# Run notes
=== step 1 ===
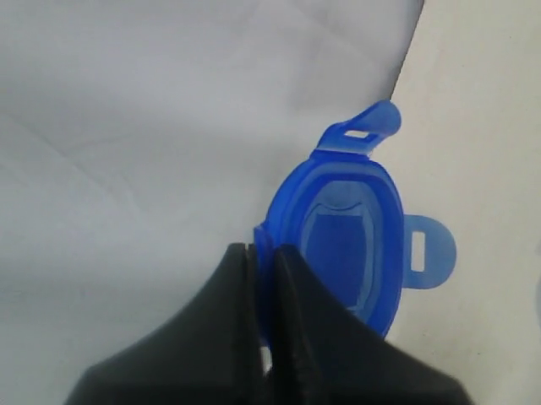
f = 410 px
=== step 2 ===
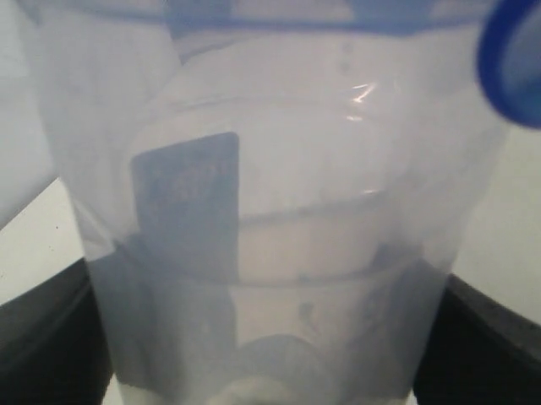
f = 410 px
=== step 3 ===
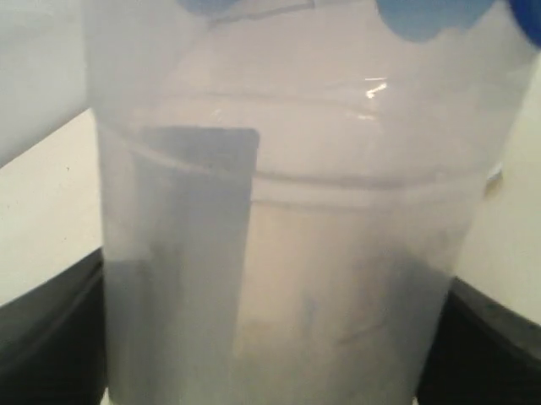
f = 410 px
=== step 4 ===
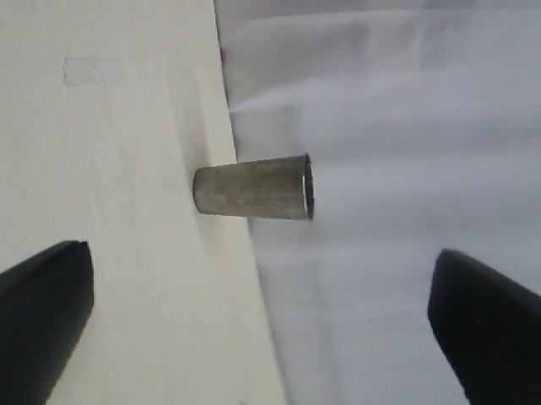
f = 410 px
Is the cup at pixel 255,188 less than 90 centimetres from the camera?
Yes.

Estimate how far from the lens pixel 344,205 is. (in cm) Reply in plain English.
It's about 71.3 centimetres away.

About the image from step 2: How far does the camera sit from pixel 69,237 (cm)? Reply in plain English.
Around 37.2 centimetres.

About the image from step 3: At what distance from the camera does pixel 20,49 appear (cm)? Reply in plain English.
About 48.5 centimetres.

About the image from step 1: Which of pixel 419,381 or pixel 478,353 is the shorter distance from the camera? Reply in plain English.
Pixel 419,381, it seems.

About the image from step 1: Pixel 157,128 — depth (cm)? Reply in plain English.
Roughly 36.0 centimetres from the viewpoint.

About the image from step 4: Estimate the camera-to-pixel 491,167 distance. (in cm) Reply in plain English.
Its depth is about 64.4 centimetres.

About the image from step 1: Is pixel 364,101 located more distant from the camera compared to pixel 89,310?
Yes.

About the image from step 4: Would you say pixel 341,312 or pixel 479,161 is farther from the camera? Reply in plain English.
Pixel 341,312 is the more distant one.

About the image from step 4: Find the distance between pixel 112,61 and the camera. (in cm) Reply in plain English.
Pixel 112,61 sits about 37.5 centimetres away.

